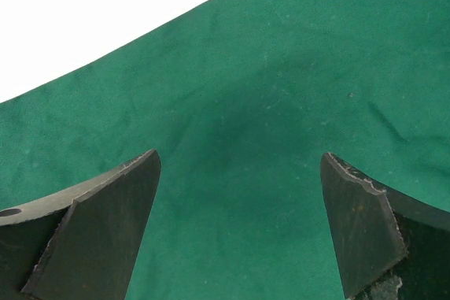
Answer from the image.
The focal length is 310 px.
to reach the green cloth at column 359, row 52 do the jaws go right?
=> yes
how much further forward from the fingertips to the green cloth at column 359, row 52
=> 9.9 cm
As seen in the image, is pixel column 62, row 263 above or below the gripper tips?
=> below
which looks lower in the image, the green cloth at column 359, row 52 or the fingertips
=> the fingertips
